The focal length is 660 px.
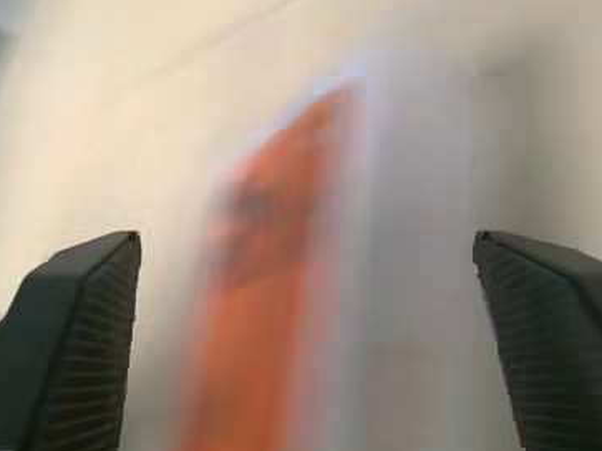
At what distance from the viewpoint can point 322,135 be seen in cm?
18.5

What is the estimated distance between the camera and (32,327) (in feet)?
0.22

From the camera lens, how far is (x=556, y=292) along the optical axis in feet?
0.26

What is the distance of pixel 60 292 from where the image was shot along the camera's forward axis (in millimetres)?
72

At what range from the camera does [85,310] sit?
0.235ft

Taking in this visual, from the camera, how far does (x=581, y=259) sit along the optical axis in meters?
0.08

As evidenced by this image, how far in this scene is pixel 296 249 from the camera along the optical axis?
0.565ft

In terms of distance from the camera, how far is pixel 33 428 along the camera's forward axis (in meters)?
0.06
